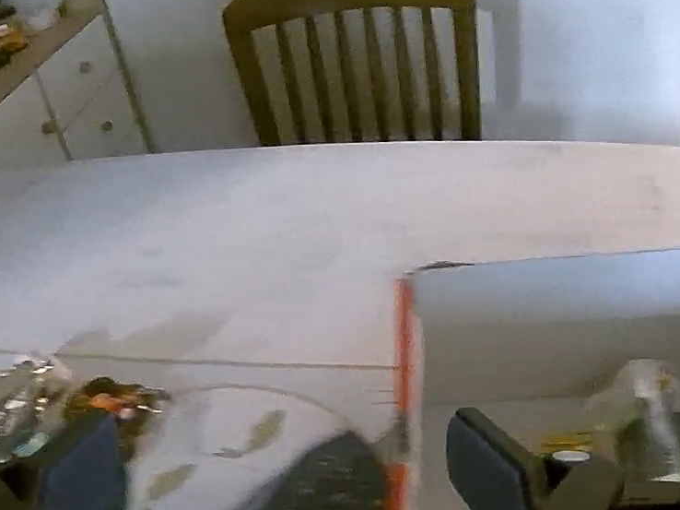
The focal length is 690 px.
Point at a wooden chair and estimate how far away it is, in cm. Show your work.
Position in the image: (352, 52)
Endpoints: (232, 57), (477, 50)
Apparent span = √((477 - 232)² + (57 - 50)²) = 245 px
Actual span ≈ 44.1 cm
Distance from the camera = focal length × actual span / apparent span = 690 × 44.1 / 245 = 124.2 cm
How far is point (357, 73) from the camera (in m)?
1.271
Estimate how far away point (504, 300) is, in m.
0.366
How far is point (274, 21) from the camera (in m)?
1.191
